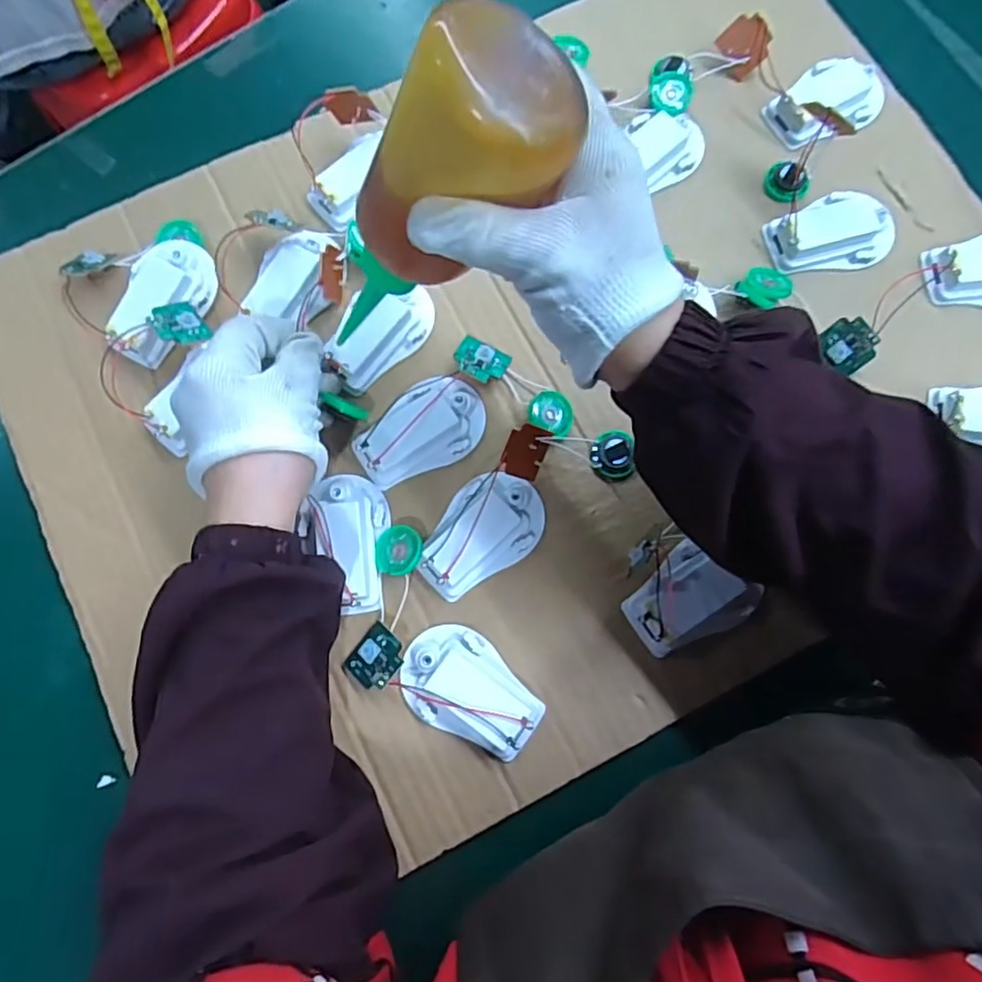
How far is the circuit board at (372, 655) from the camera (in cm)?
34.6
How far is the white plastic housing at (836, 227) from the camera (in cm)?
39.8
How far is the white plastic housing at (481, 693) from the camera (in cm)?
34.0
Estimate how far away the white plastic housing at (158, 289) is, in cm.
38.9
